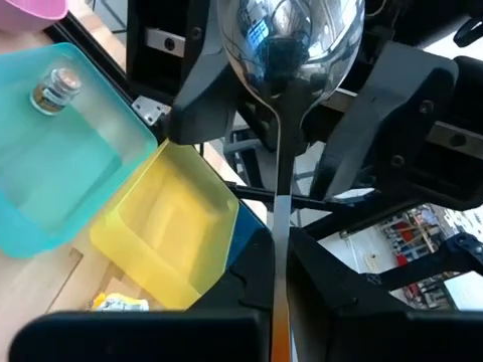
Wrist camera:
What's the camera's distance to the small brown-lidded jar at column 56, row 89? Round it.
41 cm
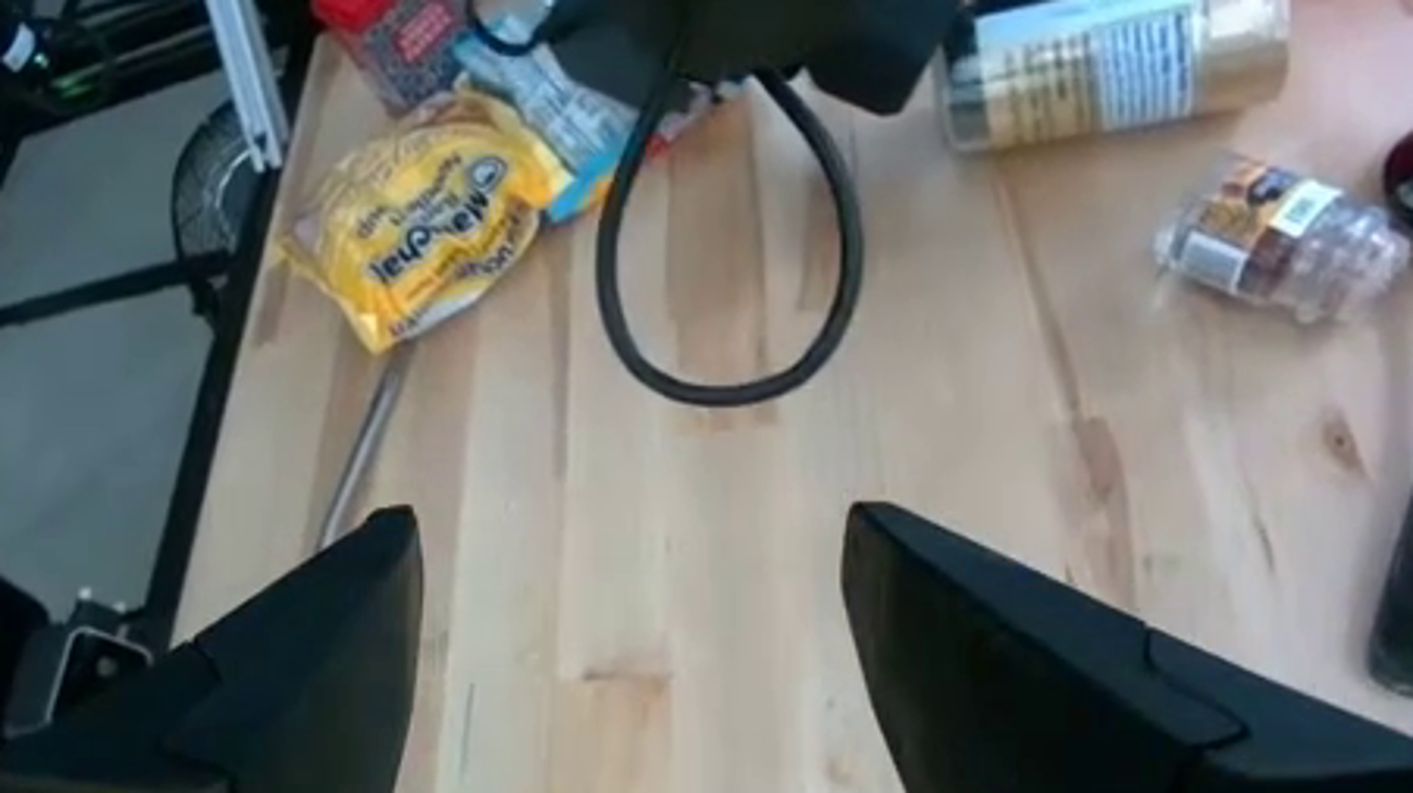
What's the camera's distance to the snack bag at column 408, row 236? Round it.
46 cm
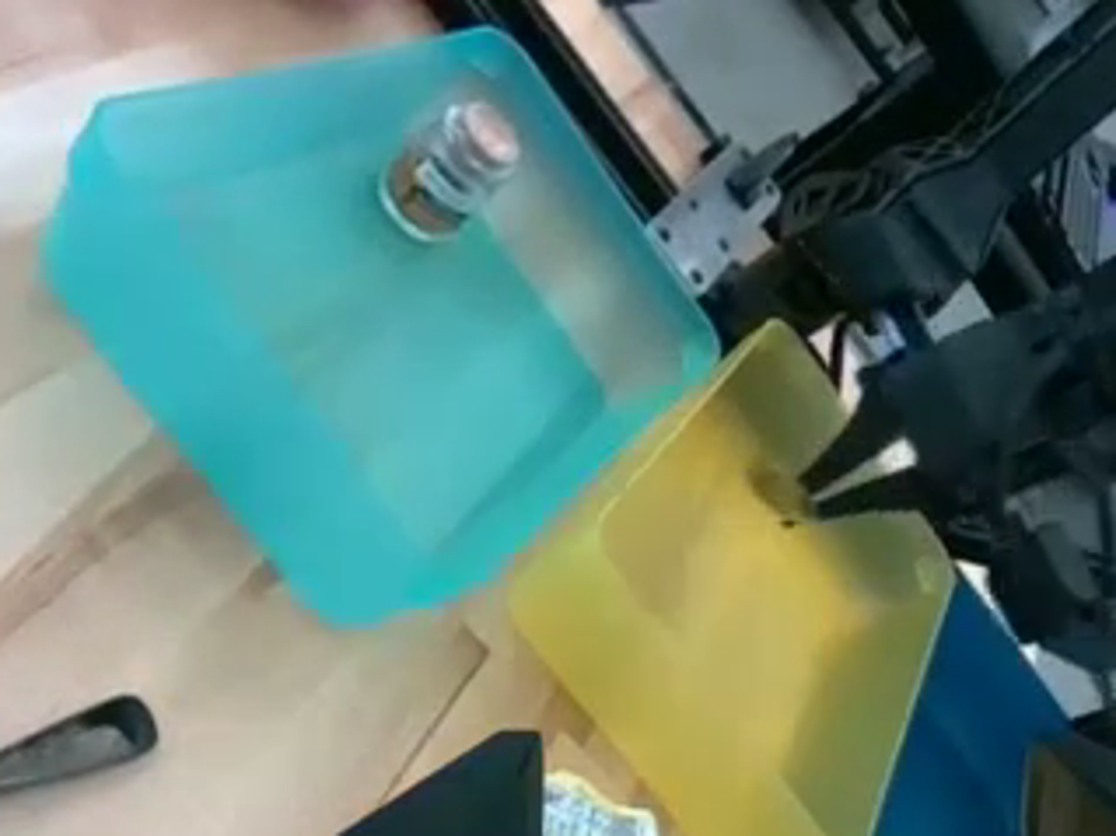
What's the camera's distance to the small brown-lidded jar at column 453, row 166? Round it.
49 cm
